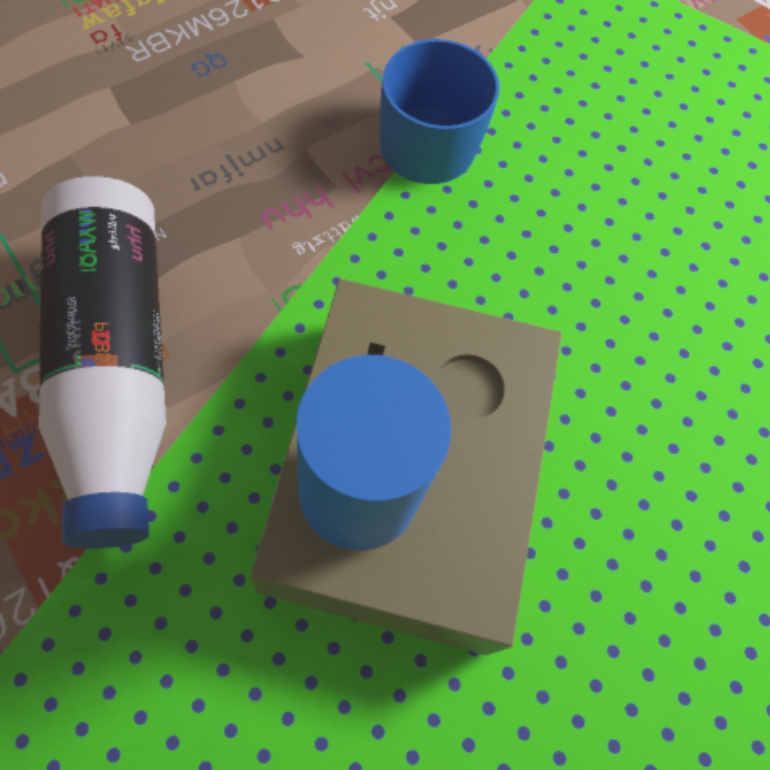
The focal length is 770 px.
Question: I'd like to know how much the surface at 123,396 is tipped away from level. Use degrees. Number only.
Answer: 31

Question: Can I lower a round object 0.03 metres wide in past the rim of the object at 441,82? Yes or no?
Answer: yes

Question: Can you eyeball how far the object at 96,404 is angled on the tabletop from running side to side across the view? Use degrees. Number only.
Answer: 81

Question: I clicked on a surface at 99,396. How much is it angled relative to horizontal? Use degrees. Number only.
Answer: 10

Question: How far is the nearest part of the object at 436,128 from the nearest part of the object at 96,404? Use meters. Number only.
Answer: 0.11

